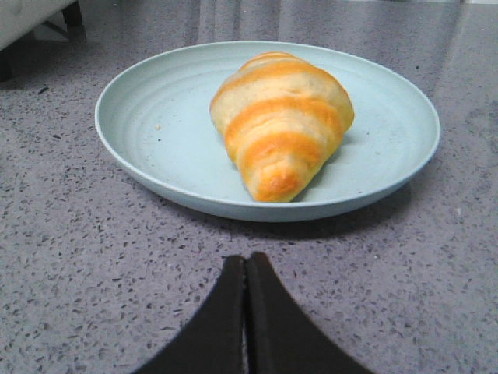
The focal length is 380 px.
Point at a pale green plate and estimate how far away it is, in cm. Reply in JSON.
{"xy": [149, 117], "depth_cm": 26.3}
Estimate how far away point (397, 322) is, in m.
0.152
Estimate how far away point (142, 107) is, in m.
0.267
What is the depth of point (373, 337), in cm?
14.7
